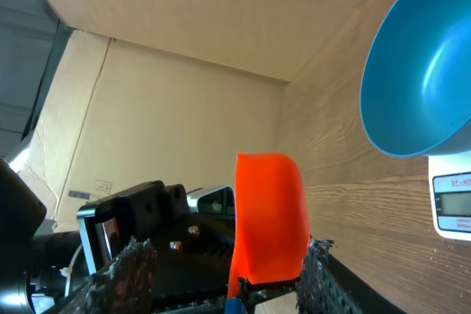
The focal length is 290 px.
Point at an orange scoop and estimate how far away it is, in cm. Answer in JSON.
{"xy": [272, 228], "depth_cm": 12.1}
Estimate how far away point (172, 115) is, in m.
0.99
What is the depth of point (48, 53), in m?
2.39
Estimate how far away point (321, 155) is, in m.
0.65
